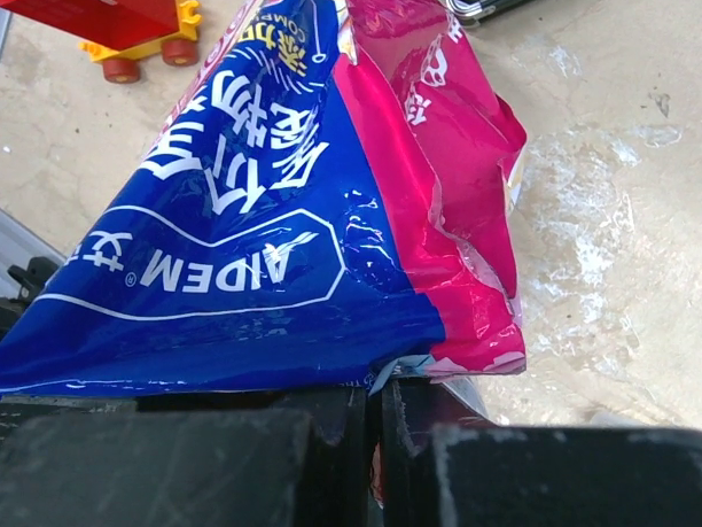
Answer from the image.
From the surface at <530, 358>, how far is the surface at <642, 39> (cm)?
About 22.1 cm
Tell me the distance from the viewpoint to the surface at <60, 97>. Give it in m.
About 0.489 m
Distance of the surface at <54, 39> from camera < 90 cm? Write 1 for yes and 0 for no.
1
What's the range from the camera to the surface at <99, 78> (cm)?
About 46.8 cm
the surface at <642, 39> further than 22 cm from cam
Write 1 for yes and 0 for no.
1
